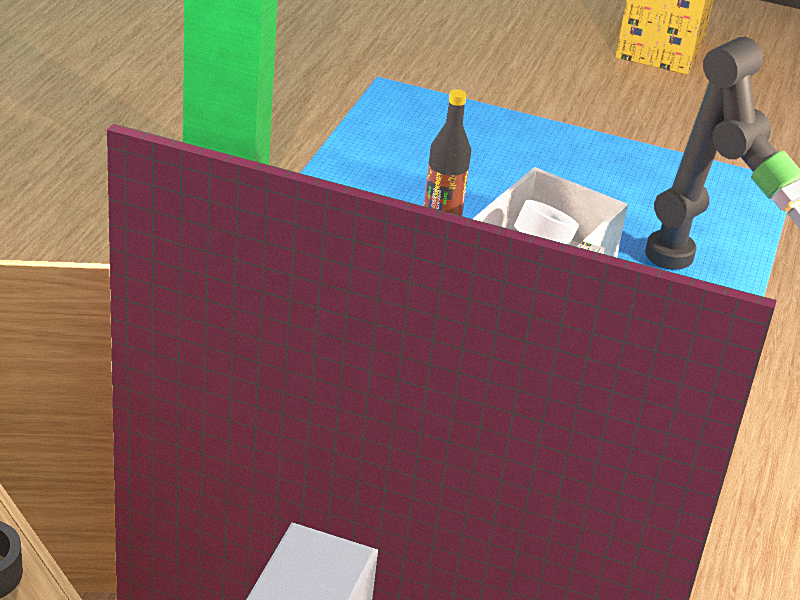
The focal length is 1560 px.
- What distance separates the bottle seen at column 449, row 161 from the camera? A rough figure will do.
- about 285 cm
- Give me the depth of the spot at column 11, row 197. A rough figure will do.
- about 409 cm
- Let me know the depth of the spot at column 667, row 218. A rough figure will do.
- about 291 cm
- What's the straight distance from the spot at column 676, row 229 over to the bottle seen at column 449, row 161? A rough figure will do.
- about 45 cm
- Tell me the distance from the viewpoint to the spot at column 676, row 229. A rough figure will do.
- about 292 cm
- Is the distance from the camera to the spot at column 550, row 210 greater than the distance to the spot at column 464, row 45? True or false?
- false
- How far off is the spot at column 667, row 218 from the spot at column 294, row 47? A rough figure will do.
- about 227 cm
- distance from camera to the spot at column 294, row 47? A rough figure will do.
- about 492 cm
